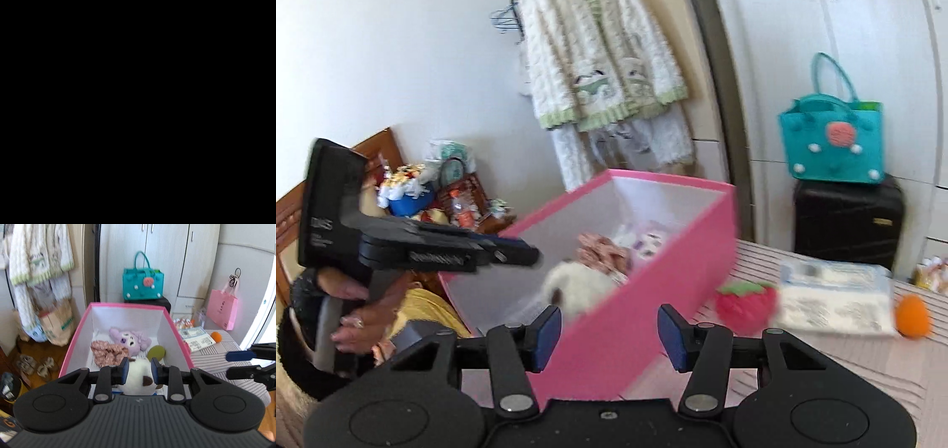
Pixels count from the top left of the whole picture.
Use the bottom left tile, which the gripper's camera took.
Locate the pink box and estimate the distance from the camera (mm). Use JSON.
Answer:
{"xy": [179, 337], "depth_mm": 241}

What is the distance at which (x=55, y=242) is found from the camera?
0.593 metres

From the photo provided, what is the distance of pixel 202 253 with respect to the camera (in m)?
0.874

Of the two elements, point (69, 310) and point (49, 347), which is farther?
point (49, 347)

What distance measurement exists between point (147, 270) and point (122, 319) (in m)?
0.612

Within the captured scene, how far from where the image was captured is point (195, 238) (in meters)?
0.789

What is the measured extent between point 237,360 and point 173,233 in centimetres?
100.7

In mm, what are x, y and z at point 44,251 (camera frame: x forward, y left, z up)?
(507, 571, 479)

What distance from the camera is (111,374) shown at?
0.308ft

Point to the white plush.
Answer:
(136,379)

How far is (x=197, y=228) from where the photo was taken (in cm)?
73.1

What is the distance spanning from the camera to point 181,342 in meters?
0.232

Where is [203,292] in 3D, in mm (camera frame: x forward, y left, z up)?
(1124, -639, 370)

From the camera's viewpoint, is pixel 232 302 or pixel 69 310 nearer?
pixel 232 302

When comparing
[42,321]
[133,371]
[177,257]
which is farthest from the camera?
[177,257]

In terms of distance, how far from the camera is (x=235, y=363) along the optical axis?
0.329m

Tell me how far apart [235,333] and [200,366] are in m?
0.720

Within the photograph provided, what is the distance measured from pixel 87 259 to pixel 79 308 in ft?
1.549

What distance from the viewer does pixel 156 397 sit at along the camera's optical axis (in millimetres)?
55
